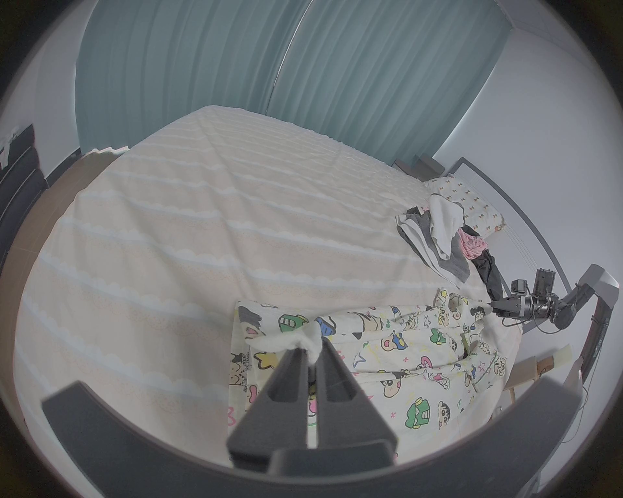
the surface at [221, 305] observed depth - 17 cm
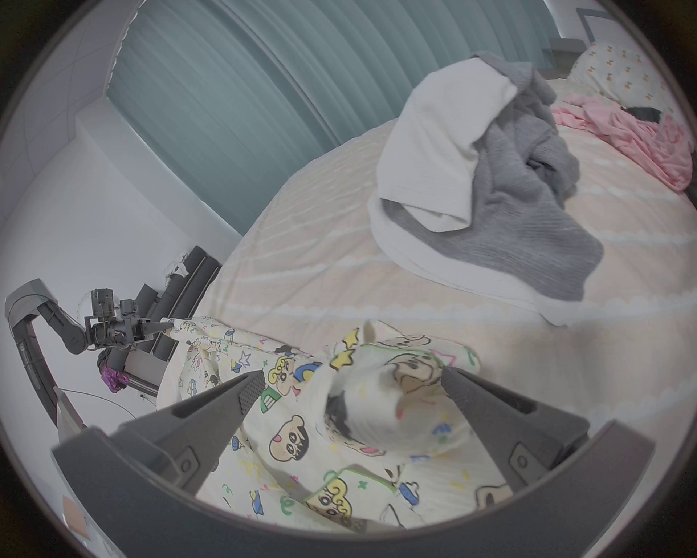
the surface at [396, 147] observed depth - 19 cm
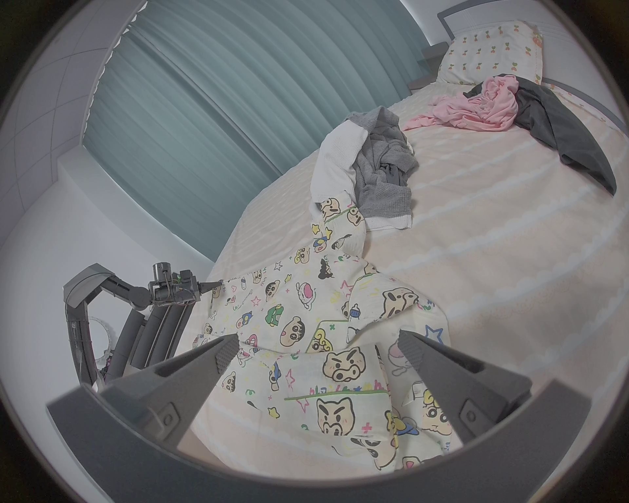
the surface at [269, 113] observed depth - 105 cm
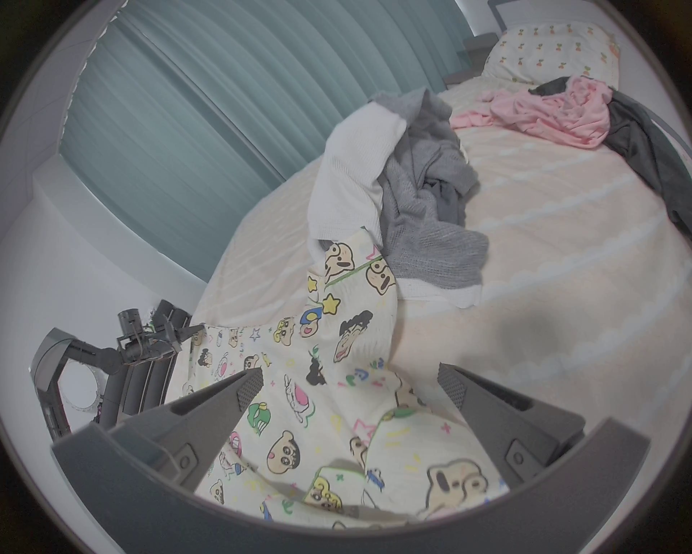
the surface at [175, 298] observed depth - 157 cm
